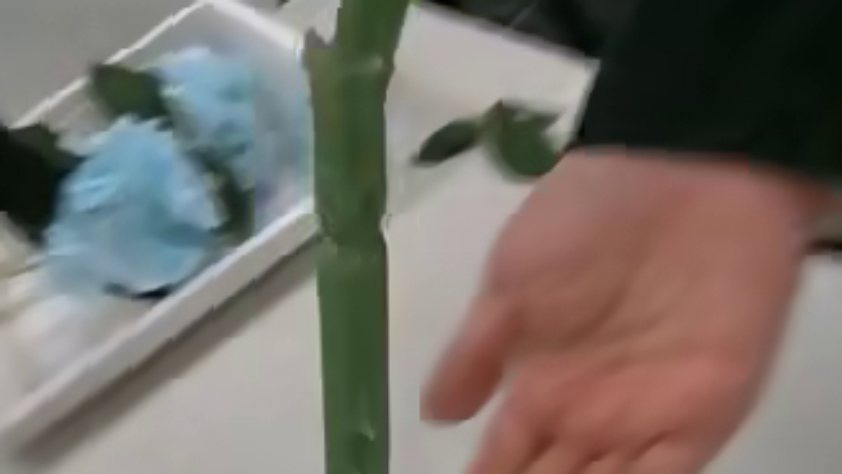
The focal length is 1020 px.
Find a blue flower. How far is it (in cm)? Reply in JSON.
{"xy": [135, 204], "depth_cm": 69.6}
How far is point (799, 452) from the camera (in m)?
0.455
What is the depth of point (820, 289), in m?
0.517
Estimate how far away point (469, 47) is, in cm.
87.2
